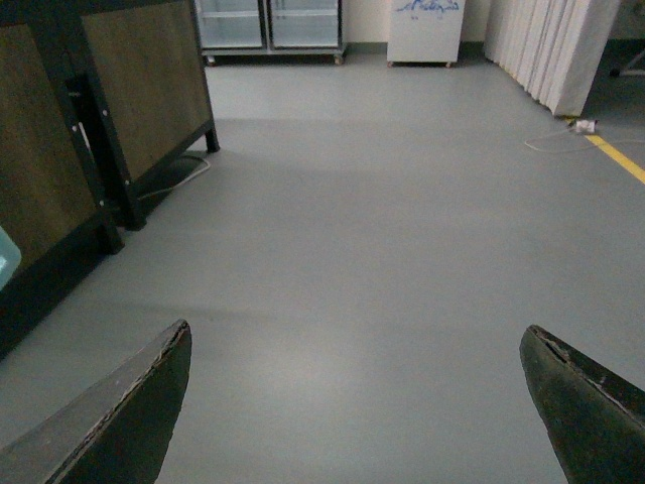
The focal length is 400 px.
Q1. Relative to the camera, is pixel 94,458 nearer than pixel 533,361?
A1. yes

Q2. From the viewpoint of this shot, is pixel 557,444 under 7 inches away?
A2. yes

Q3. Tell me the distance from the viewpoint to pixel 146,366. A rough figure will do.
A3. roughly 3 inches

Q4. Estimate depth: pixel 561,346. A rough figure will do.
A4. roughly 3 inches

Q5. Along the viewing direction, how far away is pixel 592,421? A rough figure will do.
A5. roughly 3 inches

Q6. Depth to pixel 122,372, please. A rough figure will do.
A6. roughly 3 inches

